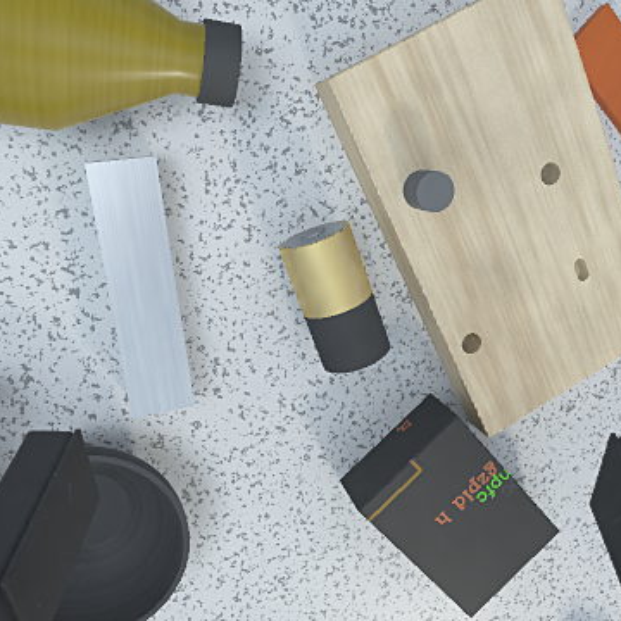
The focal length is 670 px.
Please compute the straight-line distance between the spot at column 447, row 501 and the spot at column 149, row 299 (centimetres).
17

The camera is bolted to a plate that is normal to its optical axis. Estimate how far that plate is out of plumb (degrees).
70

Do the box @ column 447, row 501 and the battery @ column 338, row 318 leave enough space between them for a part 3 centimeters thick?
Yep

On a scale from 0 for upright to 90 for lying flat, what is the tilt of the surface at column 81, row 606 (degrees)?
29

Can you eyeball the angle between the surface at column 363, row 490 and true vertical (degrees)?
1

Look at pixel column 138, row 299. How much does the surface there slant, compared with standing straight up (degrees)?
90

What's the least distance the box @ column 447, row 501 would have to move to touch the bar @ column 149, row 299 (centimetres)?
9

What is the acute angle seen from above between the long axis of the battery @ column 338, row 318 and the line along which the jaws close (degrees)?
70

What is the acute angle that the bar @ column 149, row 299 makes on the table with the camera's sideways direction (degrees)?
84

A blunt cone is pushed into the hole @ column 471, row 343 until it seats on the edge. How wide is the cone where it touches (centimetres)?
1

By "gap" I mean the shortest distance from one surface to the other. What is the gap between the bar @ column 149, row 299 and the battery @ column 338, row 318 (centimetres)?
5

